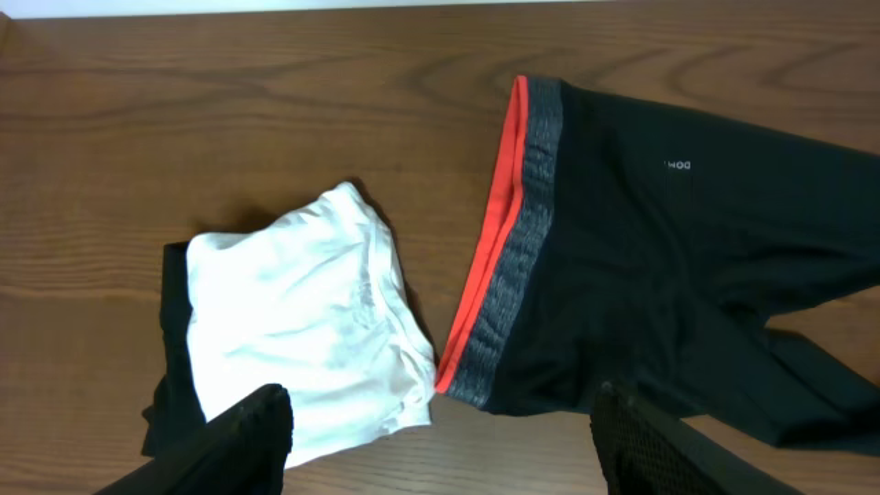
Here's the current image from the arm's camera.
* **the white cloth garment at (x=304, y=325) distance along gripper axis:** 25.0 cm.
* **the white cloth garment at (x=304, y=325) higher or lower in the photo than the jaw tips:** Higher.
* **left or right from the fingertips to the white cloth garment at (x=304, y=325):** Left.
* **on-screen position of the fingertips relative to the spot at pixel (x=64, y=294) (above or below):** Below.
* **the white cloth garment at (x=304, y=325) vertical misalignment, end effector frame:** Down 16.1 cm.
